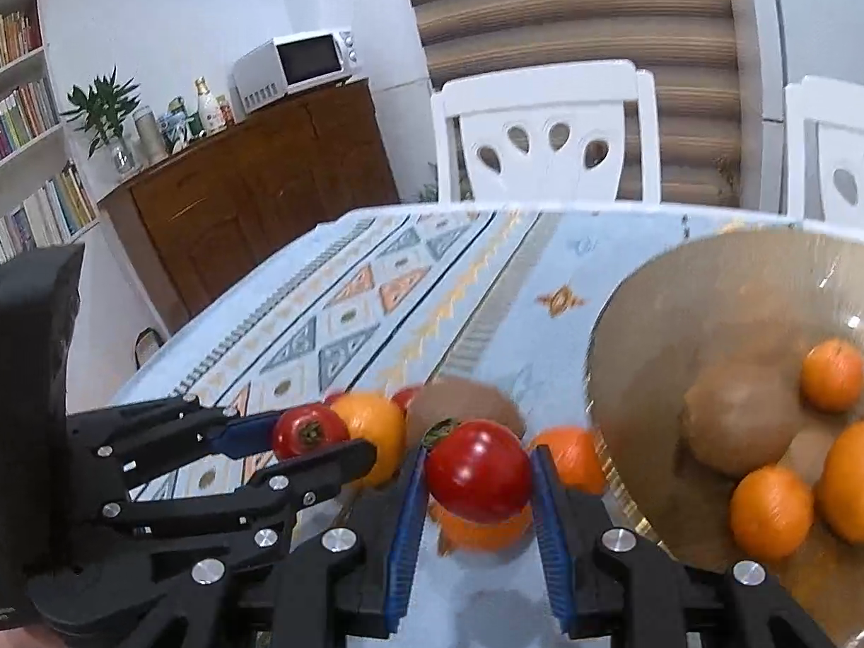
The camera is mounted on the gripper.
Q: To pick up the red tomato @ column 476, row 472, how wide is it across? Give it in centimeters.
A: I'd say 2.6 cm.
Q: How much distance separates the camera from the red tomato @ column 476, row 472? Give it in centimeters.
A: Around 10.8 cm.
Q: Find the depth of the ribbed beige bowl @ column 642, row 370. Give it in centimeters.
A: 22.1 cm or so.
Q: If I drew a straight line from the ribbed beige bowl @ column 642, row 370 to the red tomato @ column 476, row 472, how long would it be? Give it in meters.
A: roughly 0.145 m
